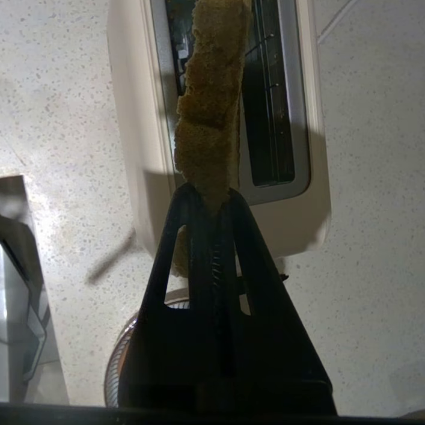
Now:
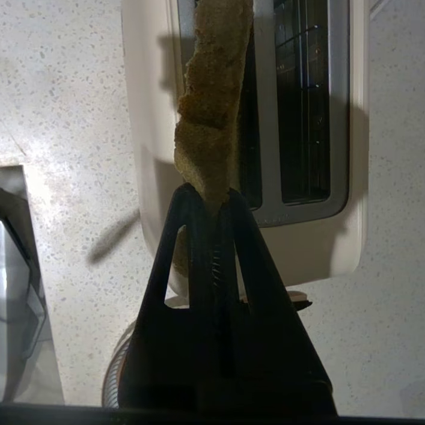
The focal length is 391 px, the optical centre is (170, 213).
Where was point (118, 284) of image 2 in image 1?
[115, 282]
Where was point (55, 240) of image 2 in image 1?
[54, 243]
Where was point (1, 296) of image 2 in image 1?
[1, 318]
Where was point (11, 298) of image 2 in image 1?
[11, 320]
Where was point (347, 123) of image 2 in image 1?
[303, 114]
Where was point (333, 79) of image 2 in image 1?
[289, 77]
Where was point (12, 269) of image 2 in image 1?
[12, 291]
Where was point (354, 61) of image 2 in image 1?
[305, 61]
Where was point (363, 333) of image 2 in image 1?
[349, 321]
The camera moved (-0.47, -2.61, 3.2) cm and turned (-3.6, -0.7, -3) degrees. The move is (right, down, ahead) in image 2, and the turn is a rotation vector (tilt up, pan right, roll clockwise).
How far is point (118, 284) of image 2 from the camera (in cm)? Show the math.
Same point in image 1: (115, 282)
Lens distortion: small
Without the rotation = (115, 282) rotated by (3.6, 0.7, 3) degrees = (117, 254)
Parallax in y = 254 − 284 = -30 px
Pixels from centre = 254 − 213 = 41 px
Depth = (focal length × move down − pixels from centre × move ahead) / parallax = (391 × (-2.61) − 41 × 3.2) / (-30) = (-1020.51 − 131.2) / (-30) = -1151.71 / (-30) = 38.4 cm
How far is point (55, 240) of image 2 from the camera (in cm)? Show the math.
Same point in image 1: (54, 243)
Lens distortion: small
Without the rotation = (54, 243) rotated by (3.6, 0.7, 3) degrees = (59, 212)
Parallax in y = 212 − 240 = -28 px
Pixels from centre = 212 − 213 = -1 px
Depth = (focal length × move down − pixels from centre × move ahead) / parallax = (391 × (-2.61) − (-1) × 3.2) / (-28) = (-1020.51 − (-3.2)) / (-28) = -1017.31 / (-28) = 36.3 cm
